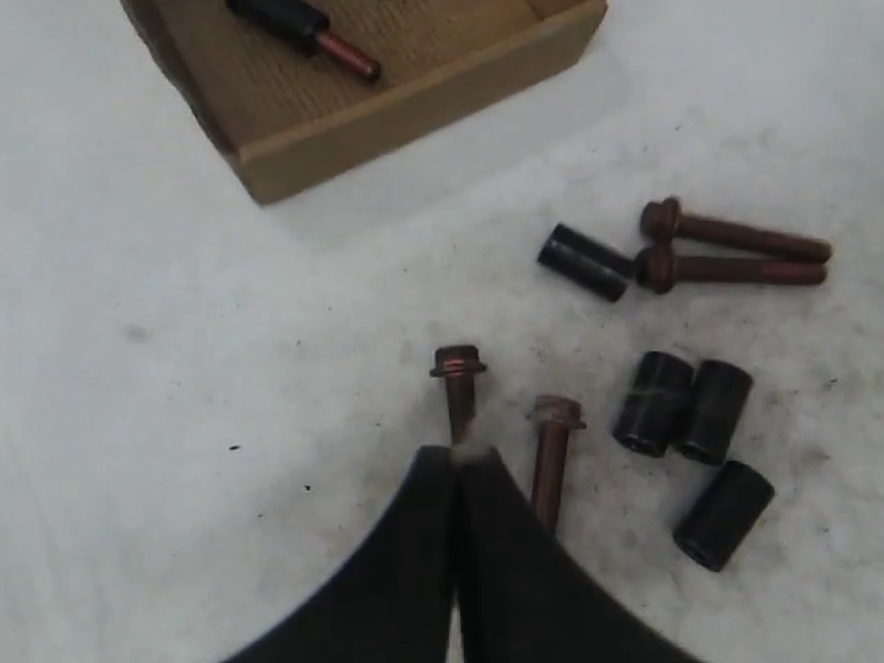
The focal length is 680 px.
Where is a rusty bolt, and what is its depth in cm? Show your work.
Position in the image: (557, 415)
Edge pixels: (556, 529), (560, 397)
Span in the image = sqrt((560 - 556)^2 + (529 - 397)^2) = 132 px
Real span: about 3.5 cm
Distance from the camera = focal length * real span / span in the image = 680 * 3.5 / 132 = 18.0 cm
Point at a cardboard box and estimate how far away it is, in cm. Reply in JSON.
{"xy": [428, 40], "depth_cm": 21.8}
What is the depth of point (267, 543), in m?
0.182
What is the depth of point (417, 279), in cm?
20.2
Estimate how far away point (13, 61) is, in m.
0.212
